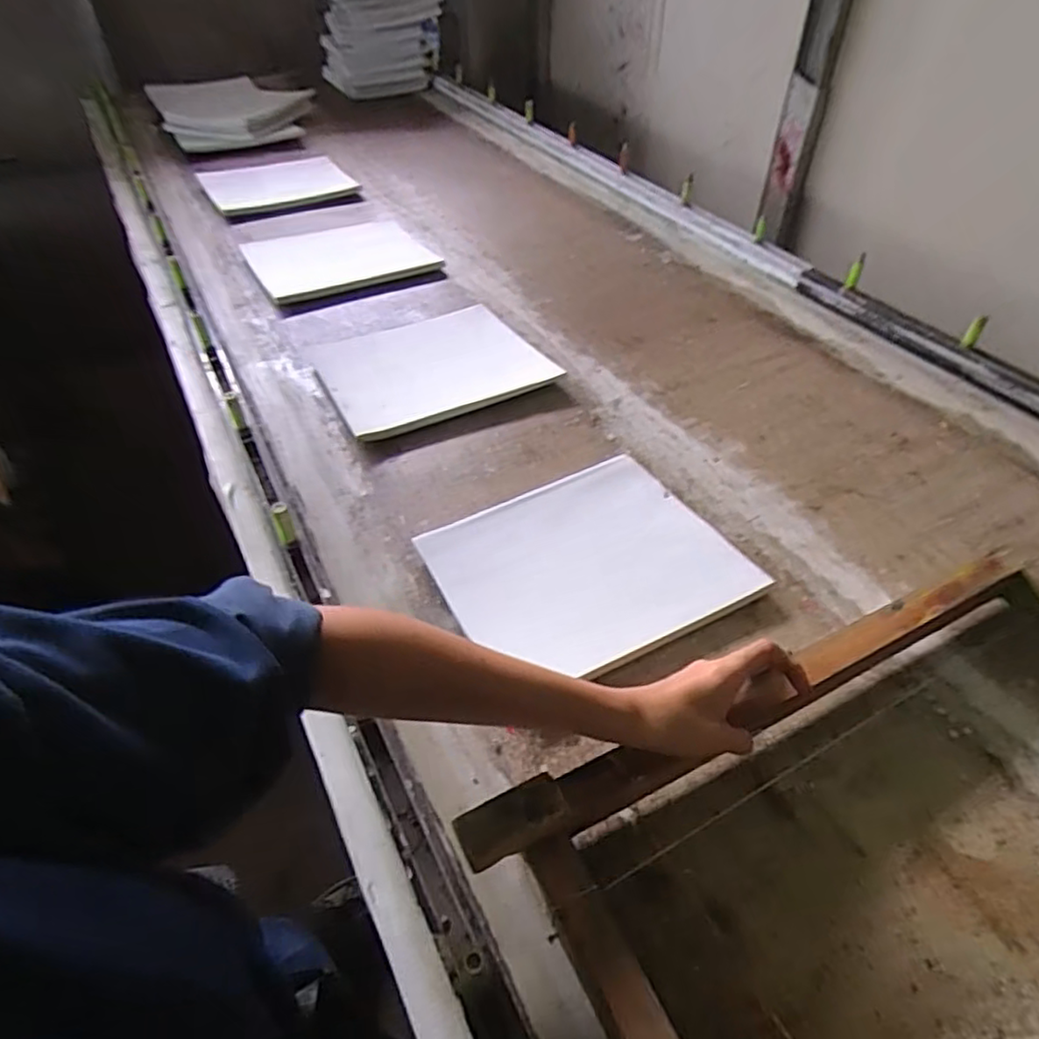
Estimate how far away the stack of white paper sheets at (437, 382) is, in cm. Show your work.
Opposite edges: (335, 408), (544, 354)
Physical size ~ 27.8 cm
Apparent size = sqrt((544 - 335)**2 + (408 - 354)**2) = 216 px
Focal length ~ 650 px
Depth = focal length * physical size / apparent size = 650 * 27.8 / 216 = 83.7 cm
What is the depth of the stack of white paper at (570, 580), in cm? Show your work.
Opposite edges: (463, 631), (700, 516)
Physical size ~ 24.6 cm
Apparent size = sqrt((700 - 463)**2 + (631 - 516)**2) = 263 px
Depth = focal length * physical size / apparent size = 650 * 24.6 / 263 = 60.8 cm
